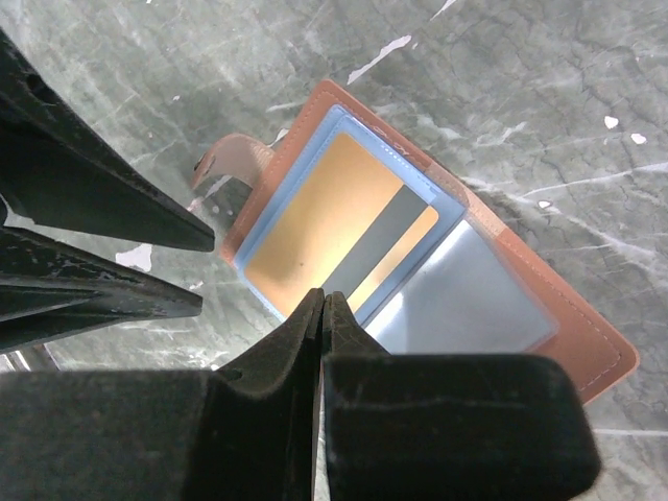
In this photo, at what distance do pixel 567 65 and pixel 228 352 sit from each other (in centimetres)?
21.2

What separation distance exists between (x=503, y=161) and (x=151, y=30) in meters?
0.179

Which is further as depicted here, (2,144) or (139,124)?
(139,124)

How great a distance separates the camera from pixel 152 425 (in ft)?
0.105

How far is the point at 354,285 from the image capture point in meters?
0.180

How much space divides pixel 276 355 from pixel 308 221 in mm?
102

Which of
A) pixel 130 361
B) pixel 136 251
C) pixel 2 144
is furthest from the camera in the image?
pixel 130 361

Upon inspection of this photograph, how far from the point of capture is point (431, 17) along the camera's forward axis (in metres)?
0.156

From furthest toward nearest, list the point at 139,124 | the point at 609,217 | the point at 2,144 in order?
the point at 139,124 > the point at 609,217 > the point at 2,144

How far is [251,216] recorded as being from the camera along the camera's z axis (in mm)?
199

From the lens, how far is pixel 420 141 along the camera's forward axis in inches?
6.65

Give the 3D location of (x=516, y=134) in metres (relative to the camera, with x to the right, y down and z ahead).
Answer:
(0.066, -0.043, 0.156)

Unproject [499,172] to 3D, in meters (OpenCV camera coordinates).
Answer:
(0.062, -0.029, 0.161)

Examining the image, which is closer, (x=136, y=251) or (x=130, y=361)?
(x=136, y=251)

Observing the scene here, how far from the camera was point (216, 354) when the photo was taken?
0.238 metres

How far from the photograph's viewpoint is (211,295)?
0.229m

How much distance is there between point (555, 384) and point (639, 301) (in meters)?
0.152

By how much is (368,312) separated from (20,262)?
0.416ft

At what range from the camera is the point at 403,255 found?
17.0 centimetres

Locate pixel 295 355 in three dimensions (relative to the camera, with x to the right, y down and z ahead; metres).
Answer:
(-0.009, 0.022, 0.084)

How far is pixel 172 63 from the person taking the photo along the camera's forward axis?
202 mm

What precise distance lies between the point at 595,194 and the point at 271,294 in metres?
0.144

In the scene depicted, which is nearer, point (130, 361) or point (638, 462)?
point (638, 462)
